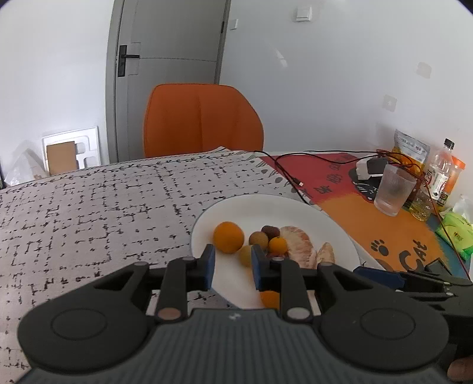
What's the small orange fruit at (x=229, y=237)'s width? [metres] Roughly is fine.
0.04m
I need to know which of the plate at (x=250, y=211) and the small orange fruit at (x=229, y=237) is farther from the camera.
The plate is more distant.
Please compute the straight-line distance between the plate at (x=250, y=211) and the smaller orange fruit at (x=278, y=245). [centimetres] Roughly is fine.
About 7cm, straight-line.
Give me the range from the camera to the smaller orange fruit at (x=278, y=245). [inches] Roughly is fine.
Looks like 10in.
